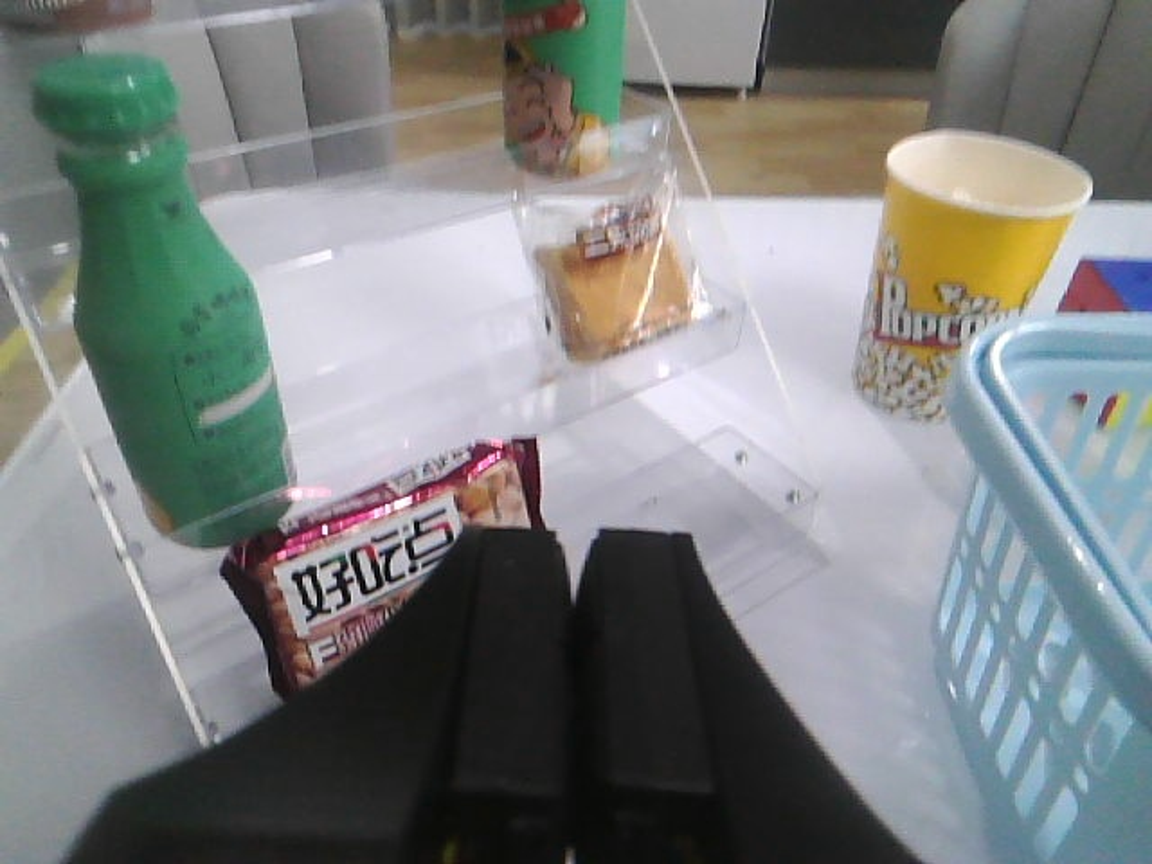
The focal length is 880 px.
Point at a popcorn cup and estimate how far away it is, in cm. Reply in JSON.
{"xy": [981, 206], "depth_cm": 50.8}
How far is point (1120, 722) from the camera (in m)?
0.300
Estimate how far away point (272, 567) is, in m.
0.351
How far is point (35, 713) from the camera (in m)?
0.436
